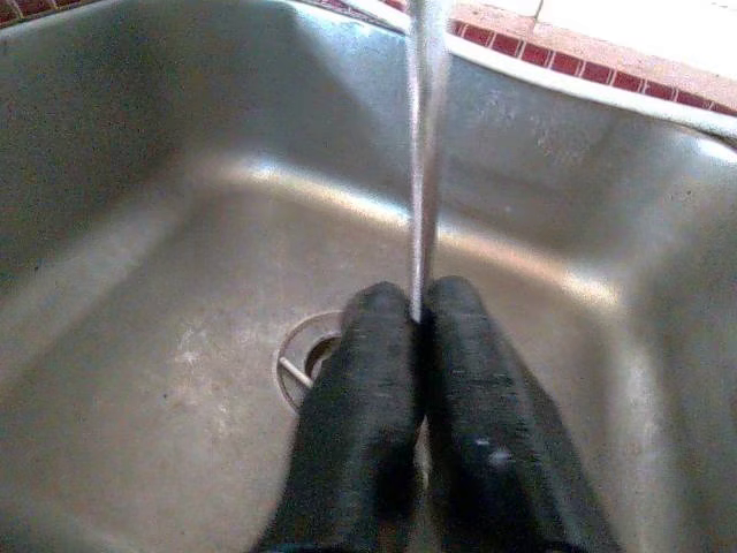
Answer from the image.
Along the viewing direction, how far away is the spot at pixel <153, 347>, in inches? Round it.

It's about 11 inches away.

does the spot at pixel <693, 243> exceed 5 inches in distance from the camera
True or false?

True.

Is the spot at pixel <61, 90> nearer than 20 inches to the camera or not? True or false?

True.

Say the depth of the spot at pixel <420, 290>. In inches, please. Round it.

Roughly 4 inches from the viewpoint.

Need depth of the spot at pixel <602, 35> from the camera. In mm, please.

That's 325 millimeters.

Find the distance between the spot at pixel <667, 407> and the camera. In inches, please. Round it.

Close to 11 inches.

